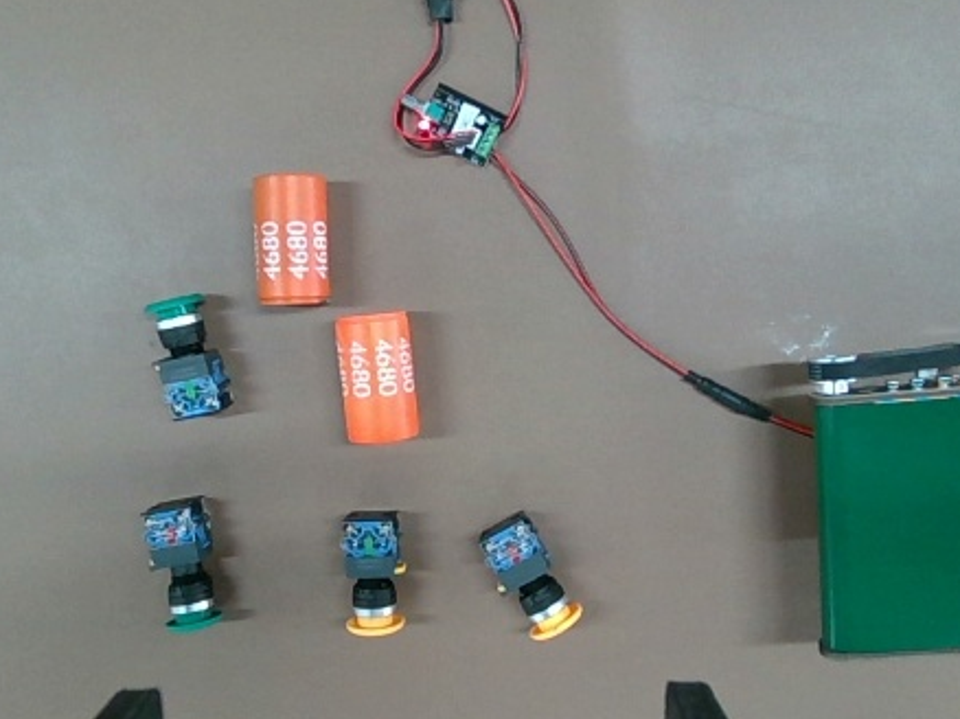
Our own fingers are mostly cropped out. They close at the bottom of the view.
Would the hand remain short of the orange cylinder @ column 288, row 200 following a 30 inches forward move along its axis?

no

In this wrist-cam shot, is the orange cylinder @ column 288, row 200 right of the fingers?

no

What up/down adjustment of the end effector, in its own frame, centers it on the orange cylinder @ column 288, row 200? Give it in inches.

up: 5.6

